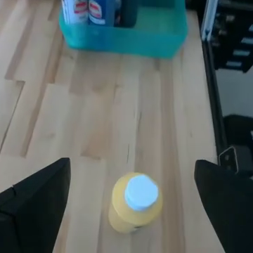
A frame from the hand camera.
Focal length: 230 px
ok so the upright yellow paint bottle at (133, 204) and the point at (182, 221), which one is further away from the camera in this shot
Use a full sentence.
When the upright yellow paint bottle at (133, 204) and the point at (182, 221) are compared by camera distance, the farther is the point at (182, 221).
In this picture, how far from the camera is the point at (75, 103)? Measure in cm. Use a full sentence.
The point at (75, 103) is at a depth of 41.9 cm.
The point at (8, 199) nearer to the lens than the point at (36, 58)? Write 1 for yes and 0 for no.
1
farther from camera: the point at (252, 91) or the point at (113, 237)? Use a full sentence.
Of the point at (252, 91) and the point at (113, 237), the camera is farther from the point at (252, 91).
